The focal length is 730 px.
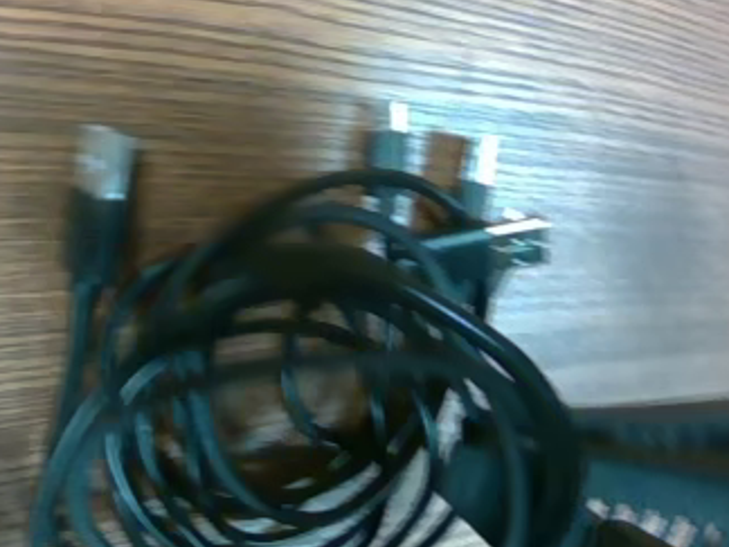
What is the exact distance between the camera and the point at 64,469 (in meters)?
0.137

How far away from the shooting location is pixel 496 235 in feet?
0.662

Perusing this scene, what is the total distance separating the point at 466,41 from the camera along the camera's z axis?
0.658ft

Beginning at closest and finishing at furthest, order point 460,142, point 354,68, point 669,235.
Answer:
1. point 354,68
2. point 460,142
3. point 669,235

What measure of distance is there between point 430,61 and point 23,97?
0.104 m

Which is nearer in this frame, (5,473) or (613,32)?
(5,473)

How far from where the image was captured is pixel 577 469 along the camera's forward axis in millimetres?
148

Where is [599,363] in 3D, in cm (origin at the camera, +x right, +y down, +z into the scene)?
(7.9, 3.1, 26.5)

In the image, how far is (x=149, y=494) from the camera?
153 mm

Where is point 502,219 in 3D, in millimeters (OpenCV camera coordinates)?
(39, -16, 222)

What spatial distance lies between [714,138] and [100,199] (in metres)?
0.229

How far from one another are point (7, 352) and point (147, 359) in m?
0.028

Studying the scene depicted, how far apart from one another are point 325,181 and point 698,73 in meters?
0.163

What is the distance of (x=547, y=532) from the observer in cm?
15.4

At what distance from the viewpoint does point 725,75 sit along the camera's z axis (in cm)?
28.1

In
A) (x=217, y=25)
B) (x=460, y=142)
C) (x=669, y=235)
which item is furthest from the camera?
(x=669, y=235)

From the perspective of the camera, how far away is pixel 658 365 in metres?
0.289

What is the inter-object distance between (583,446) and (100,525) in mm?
103

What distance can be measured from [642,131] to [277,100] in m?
0.141

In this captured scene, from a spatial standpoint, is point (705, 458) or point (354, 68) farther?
point (354, 68)

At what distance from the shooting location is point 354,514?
0.588ft

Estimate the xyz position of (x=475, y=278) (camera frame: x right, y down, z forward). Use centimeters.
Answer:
(2.9, 0.1, 20.2)
